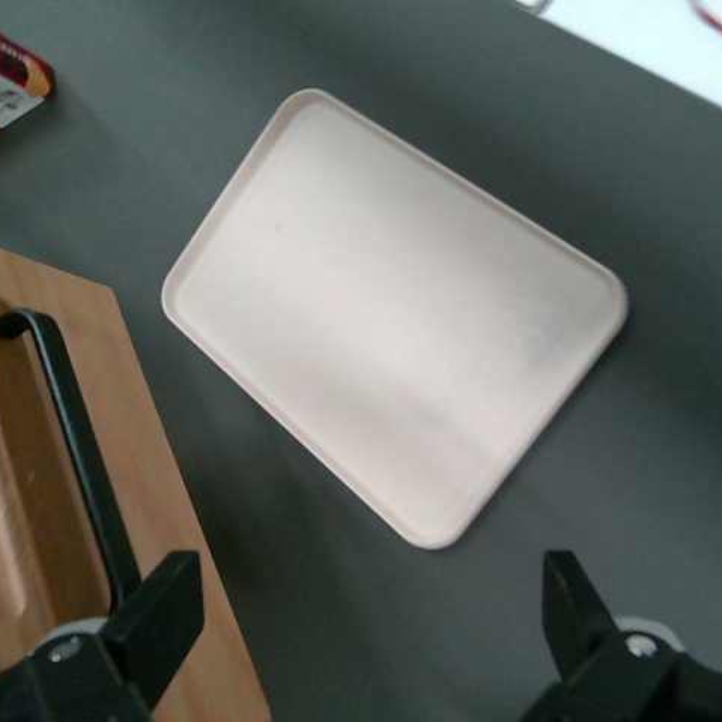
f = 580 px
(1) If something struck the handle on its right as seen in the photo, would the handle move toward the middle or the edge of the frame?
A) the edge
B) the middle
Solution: A
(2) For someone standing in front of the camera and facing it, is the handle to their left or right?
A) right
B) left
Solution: A
